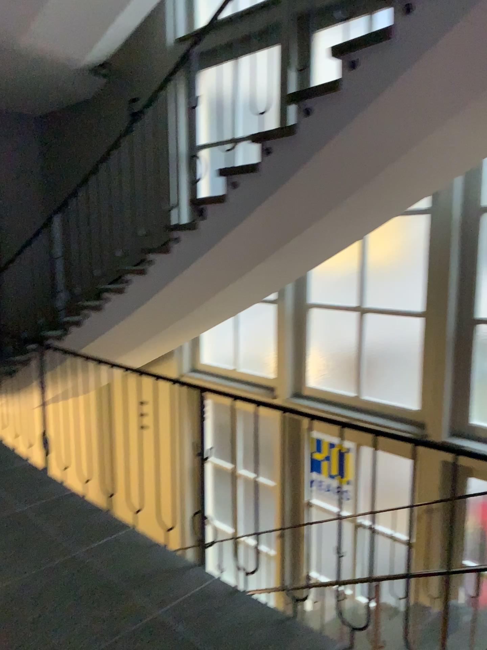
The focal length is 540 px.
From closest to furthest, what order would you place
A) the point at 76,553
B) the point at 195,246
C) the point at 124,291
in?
the point at 76,553
the point at 195,246
the point at 124,291

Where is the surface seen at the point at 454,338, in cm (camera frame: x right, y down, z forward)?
(165, 16, 421)

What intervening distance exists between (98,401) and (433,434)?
2.76m

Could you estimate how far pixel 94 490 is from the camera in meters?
3.40

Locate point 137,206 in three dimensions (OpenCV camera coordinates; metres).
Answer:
(-0.78, -0.82, 3.96)

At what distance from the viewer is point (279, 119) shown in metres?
2.95

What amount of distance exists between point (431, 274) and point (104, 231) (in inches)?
105

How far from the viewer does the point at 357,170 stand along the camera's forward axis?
301 centimetres

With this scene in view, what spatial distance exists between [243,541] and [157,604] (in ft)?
1.53

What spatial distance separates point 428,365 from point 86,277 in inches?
116

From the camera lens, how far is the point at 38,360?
12.4 feet

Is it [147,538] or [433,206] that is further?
[433,206]

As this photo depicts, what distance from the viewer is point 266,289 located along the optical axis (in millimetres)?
4500

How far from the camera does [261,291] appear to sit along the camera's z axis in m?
4.52

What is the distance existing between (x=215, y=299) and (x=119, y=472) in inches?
64.3

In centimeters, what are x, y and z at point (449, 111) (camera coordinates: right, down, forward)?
(102, -102, 266)

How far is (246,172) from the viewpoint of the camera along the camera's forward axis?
3.25 m

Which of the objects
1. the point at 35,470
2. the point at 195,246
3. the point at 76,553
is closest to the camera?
the point at 76,553

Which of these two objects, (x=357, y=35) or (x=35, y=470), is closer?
(x=357, y=35)

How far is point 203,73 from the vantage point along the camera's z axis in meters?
3.33

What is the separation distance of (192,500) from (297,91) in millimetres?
2161

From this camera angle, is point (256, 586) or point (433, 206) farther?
point (433, 206)

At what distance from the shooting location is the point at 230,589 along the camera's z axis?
249 centimetres
